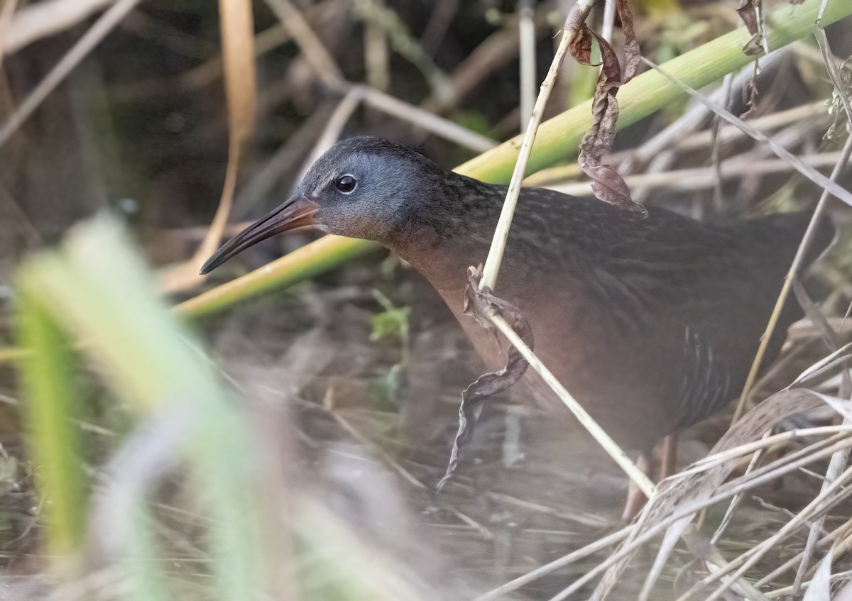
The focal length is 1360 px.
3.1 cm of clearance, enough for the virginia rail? Nope.
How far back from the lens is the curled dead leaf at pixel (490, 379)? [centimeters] 34.8 cm.
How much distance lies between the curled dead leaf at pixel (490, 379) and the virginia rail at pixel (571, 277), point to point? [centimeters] 9.0 cm.
